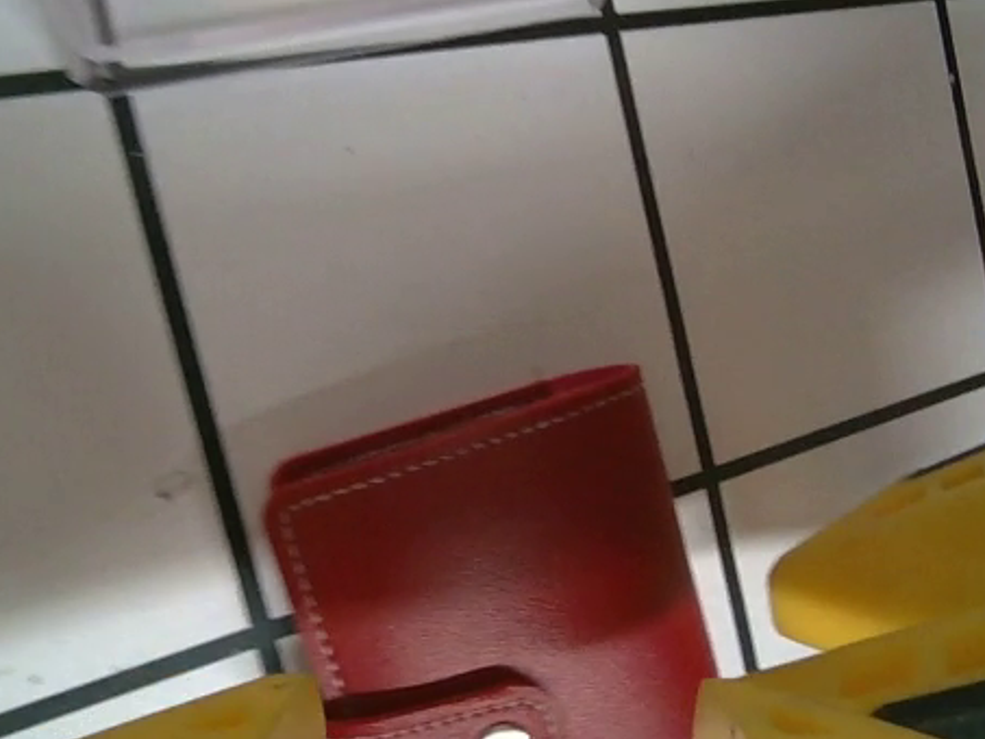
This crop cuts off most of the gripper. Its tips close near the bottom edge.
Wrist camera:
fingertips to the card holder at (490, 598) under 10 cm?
Yes
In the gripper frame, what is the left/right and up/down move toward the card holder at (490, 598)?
0.3 cm left; 2.4 cm down
